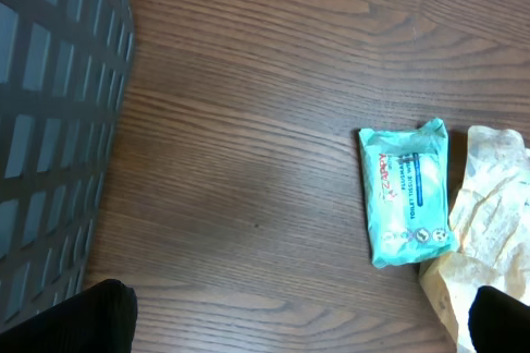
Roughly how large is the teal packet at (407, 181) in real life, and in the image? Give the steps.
Actual size: about 11.9 cm
Edges: (403, 130), (415, 262)
Apparent size = sqrt((415 - 403)^2 + (262 - 130)^2) = 133 px
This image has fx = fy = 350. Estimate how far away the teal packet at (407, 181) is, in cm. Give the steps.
Distance from the camera = focal length * actual size / apparent size = 350 * 11.9 / 133 = 31.3 cm
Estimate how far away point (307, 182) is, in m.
0.325
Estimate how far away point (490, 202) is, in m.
0.303
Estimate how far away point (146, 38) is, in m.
0.298
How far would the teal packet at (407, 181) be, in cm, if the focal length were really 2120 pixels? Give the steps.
Distance from the camera = focal length * actual size / apparent size = 2120 * 11.9 / 133 = 189.7 cm
